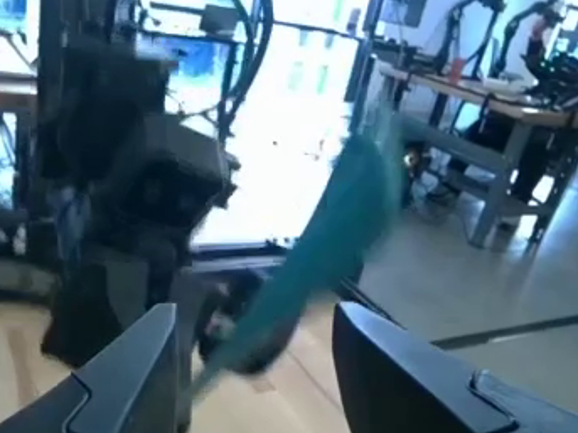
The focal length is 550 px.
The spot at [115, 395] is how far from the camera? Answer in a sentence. It's 0.06 m away.
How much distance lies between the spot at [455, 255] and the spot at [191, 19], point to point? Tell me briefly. roughly 2.77 m
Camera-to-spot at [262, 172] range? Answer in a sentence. It's 3.82 m away.
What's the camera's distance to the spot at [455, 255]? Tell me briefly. Somewhere near 3.31 m.
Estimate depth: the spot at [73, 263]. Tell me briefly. Roughly 0.23 m from the viewpoint.
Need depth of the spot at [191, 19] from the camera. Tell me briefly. Roughly 4.45 m.
